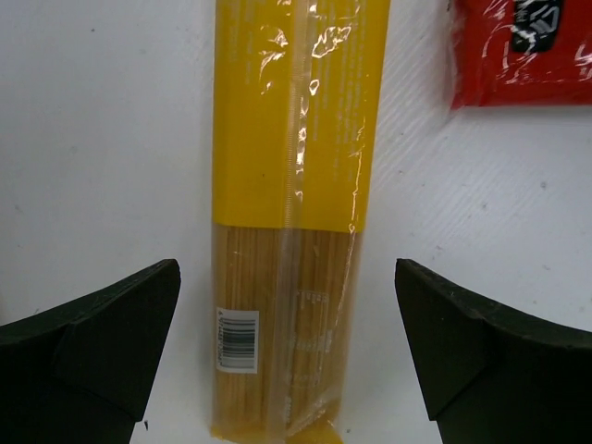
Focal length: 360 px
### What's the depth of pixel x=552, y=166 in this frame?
About 20 cm

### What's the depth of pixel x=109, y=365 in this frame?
About 10 cm

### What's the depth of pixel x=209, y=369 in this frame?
About 23 cm

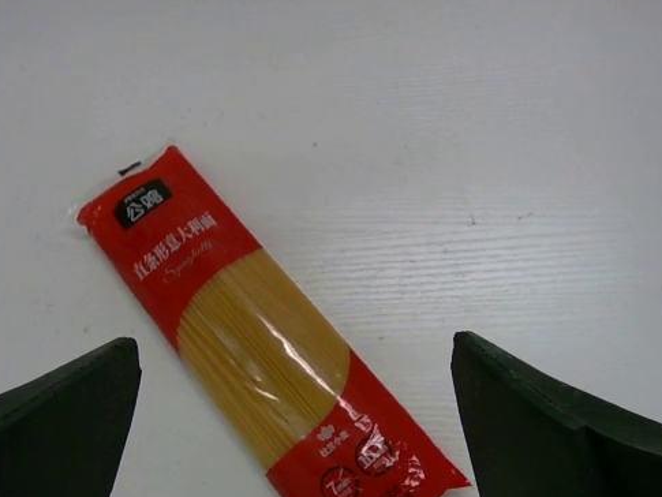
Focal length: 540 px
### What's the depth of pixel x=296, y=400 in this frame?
About 30 cm

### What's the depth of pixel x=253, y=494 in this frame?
About 31 cm

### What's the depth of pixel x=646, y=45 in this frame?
About 40 cm

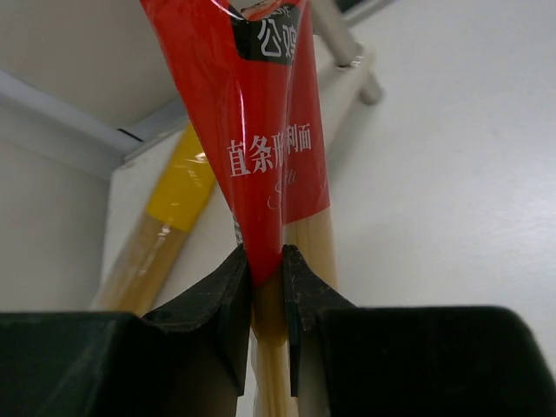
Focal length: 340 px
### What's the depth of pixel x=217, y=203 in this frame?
About 37 cm

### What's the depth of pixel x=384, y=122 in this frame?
About 36 cm

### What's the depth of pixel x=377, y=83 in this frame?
About 37 cm

